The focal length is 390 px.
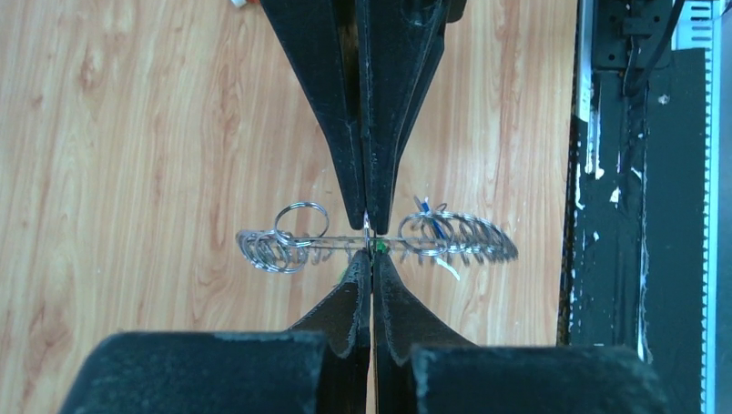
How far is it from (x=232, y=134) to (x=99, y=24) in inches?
8.97

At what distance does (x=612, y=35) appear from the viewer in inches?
15.30

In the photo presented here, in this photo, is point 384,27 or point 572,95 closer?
point 384,27

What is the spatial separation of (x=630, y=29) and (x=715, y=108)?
11.2 cm

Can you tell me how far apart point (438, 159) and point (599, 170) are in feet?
0.523

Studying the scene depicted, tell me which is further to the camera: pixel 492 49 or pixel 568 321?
pixel 492 49

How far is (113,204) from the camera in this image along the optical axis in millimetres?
460

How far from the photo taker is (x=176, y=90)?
1.514 ft

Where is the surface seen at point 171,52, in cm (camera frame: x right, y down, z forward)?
(-22.8, -18.2, 46.7)

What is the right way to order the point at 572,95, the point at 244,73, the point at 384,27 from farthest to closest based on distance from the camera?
the point at 244,73, the point at 572,95, the point at 384,27

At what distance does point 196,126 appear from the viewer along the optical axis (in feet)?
1.487

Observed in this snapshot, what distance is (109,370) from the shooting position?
0.032 m

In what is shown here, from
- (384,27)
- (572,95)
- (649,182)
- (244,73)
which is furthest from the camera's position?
(244,73)

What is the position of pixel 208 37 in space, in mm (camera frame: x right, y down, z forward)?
(-183, -196, 462)

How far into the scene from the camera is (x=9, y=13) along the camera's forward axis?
507mm

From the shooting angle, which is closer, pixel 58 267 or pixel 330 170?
pixel 330 170

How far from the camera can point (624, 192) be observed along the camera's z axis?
0.377 meters

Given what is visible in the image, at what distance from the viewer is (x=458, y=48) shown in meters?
0.417

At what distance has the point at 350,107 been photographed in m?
0.112

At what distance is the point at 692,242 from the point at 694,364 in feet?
0.372

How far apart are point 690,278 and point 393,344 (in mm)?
420

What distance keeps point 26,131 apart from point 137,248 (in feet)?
0.690

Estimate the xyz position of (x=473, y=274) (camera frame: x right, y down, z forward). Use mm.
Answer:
(109, 68, 392)
